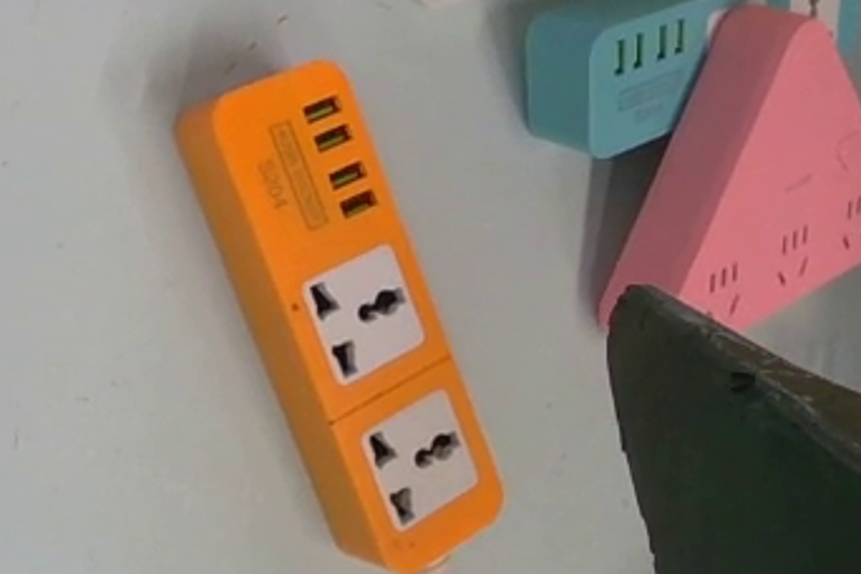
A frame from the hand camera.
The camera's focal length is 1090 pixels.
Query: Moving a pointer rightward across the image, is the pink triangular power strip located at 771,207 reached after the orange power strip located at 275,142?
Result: yes
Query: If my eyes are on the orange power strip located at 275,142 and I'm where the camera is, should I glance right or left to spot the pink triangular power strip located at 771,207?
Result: right
